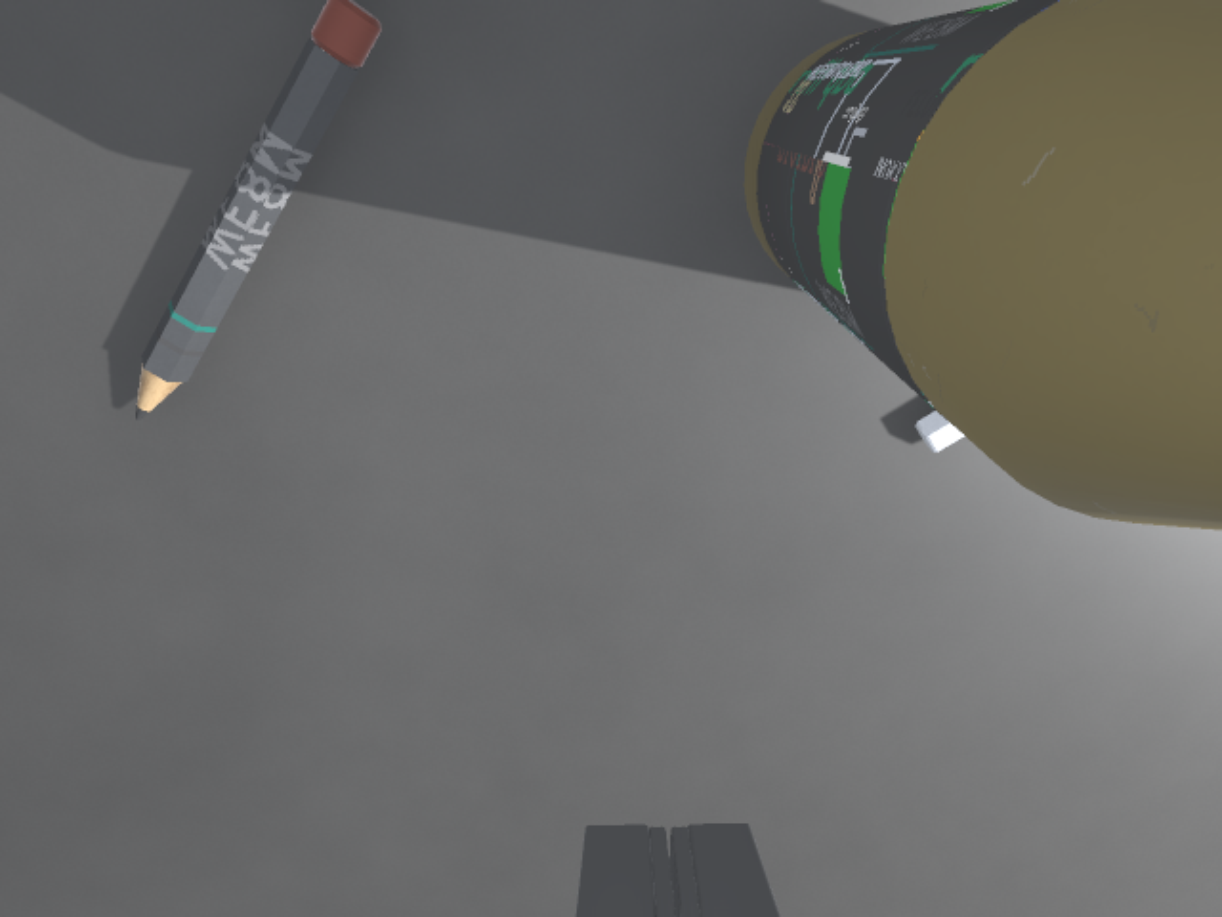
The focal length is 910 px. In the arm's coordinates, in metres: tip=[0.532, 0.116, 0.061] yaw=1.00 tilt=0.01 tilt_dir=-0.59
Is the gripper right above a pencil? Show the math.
Pencil: at (256, 195)
Where the gripper would land: (626, 493)
Gap right in the image ≈ -0.072 m
Gap up in the image ≈ 0.068 m
Image right, in the arm's axes = (cos(yaw), sin(yaw)) = (cos(1.00), sin(1.00)) = (0.540, 0.841)
Image up, in the arm's axes = (-sin(yaw), cos(yaw)) = (-0.841, 0.540)
Move = gap right · image right + gap up · image up = -0.072 · (0.540, 0.841) + 0.068 · (-0.841, 0.540) = (-0.096, -0.024) m
New position = tip + move = (0.532, 0.116) + (-0.096, -0.024) = (0.436, 0.092) m
Length of the move = √((-0.096)² + (-0.024)²) = 0.099 m
Lined up (within 0.02 m)? 0.099 ≥ 0.02, so no
